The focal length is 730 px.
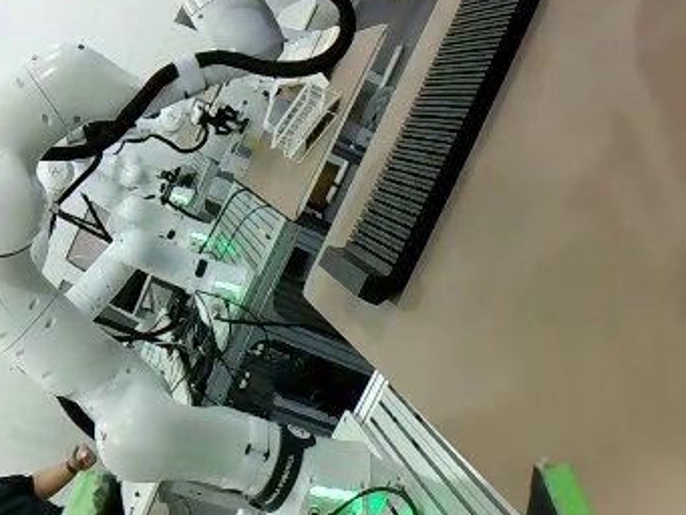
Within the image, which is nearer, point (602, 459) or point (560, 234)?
point (602, 459)

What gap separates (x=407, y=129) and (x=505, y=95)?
0.193m

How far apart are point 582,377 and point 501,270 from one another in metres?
0.176

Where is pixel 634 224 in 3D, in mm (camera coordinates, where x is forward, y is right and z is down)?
(534, 228, -27)

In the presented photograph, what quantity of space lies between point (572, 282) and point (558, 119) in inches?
7.49

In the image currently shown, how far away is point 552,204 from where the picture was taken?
0.646 meters

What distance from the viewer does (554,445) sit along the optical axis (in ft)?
1.700

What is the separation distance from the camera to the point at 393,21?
4.450 meters

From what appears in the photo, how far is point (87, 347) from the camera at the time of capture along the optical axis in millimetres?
849

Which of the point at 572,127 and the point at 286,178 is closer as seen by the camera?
the point at 572,127

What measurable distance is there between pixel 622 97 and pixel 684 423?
1.026 feet

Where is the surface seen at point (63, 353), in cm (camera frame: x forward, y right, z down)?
(83.0, -34.0, 11.6)

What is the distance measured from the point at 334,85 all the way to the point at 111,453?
4.952 ft

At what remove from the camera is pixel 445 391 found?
0.679m

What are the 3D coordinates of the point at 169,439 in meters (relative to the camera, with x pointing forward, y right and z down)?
(0.885, -0.220, 0.233)

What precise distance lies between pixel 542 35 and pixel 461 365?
384 millimetres

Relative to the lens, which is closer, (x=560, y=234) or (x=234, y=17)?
(x=560, y=234)

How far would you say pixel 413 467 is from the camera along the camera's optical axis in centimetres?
95.0

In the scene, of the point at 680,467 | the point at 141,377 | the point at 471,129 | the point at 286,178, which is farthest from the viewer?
the point at 286,178

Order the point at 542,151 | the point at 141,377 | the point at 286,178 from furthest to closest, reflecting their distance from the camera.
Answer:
the point at 286,178, the point at 141,377, the point at 542,151

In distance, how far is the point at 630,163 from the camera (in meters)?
0.564

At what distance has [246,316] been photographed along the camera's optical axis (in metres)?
2.009

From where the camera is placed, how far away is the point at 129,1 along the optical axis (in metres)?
4.652
